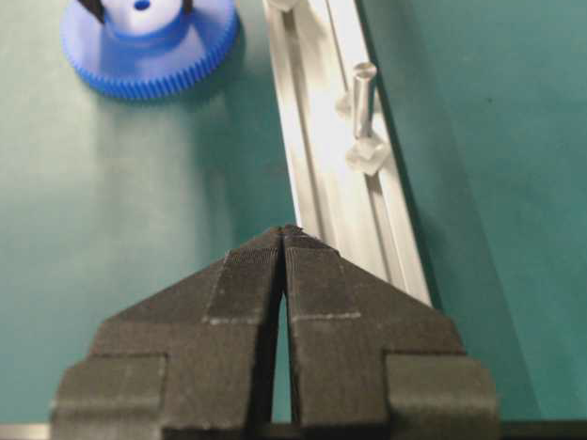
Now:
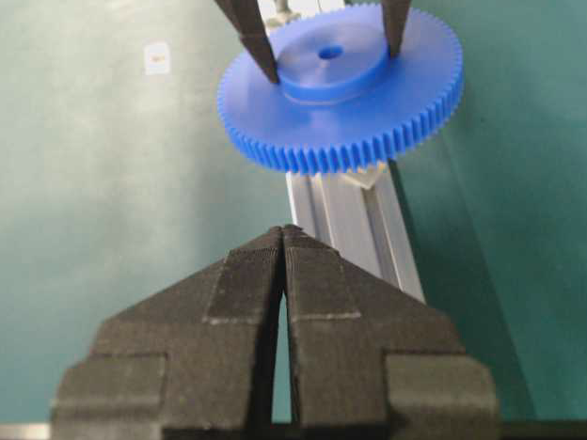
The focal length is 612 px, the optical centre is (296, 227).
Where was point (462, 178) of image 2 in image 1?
[467, 164]
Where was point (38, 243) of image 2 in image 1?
[34, 228]
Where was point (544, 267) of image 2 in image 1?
[549, 258]
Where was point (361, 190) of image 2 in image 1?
[365, 176]
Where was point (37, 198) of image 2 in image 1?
[31, 181]
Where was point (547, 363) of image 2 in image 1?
[551, 357]
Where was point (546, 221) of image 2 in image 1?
[552, 210]
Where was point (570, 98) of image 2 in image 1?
[580, 80]
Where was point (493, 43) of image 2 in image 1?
[502, 20]
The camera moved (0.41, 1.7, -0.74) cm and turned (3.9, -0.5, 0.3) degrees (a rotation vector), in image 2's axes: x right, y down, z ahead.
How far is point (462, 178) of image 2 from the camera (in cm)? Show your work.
Same point in image 1: (467, 164)
Lens distortion: small
Corrected for the turn = (467, 164) rotated by (-3.9, 0.5, -0.3) degrees = (472, 205)
Shift in y = 205 - 178 = 27 px
Pixels from centre = 205 - 227 = -22 px
Depth = (focal length * move down - pixels from centre * move ahead) / shift = (612 * 1.7 - (-22) * (-0.74)) / 27 = (1040.4 - 16.28) / 27 = 1024.12 / 27 = 37.9 cm
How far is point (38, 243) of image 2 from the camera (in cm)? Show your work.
Same point in image 1: (34, 228)
Lens distortion: small
Corrected for the turn = (34, 228) rotated by (-3.9, 0.5, -0.3) degrees = (40, 271)
Shift in y = 271 - 243 = 28 px
Pixels from centre = 271 - 227 = 44 px
Depth = (focal length * move down - pixels from centre * move ahead) / shift = (612 * 1.7 - 44 * (-0.74)) / 28 = (1040.4 - (-32.56)) / 28 = 1072.96 / 28 = 38.3 cm
